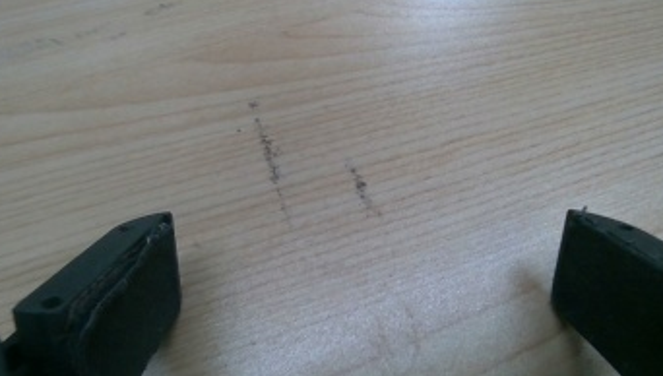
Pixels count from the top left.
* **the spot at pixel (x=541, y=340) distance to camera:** 93mm
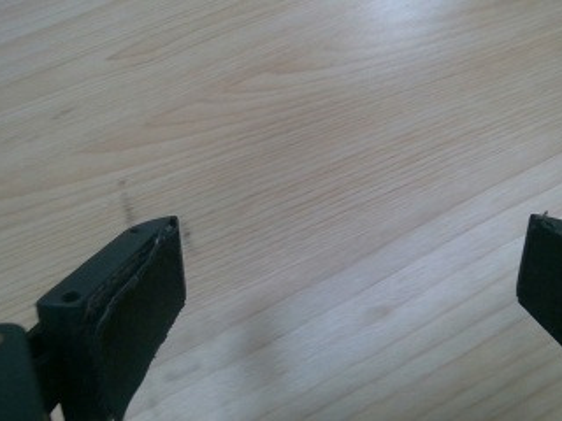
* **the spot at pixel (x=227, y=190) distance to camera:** 161mm
